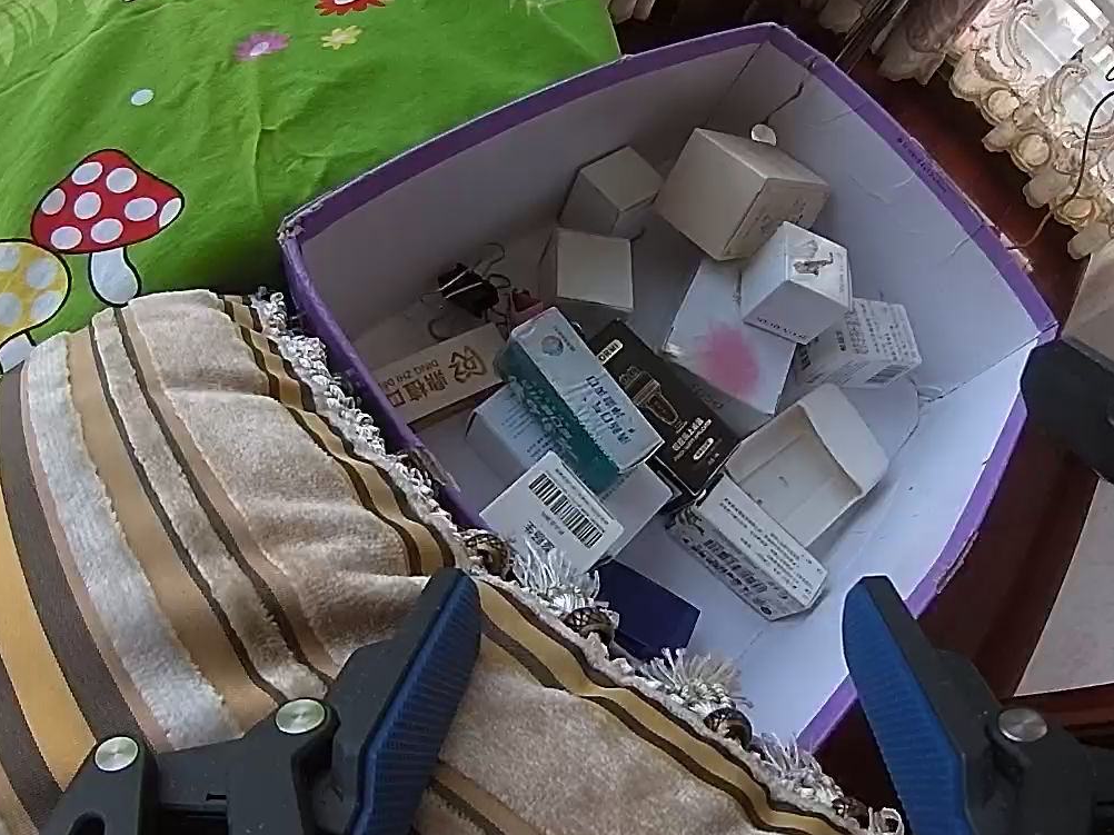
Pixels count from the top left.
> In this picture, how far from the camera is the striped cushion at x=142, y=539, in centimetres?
9.3 centimetres from the camera.
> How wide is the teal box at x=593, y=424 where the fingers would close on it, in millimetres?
Probably around 33 millimetres.
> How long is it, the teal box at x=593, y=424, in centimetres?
Roughly 7.0 centimetres at its longest.
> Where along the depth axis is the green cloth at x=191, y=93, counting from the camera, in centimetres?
I'd say 20.5 centimetres.
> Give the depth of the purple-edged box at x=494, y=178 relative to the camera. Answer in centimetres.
It's about 28.0 centimetres away.
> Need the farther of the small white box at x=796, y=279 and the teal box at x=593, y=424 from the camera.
The small white box is further away.
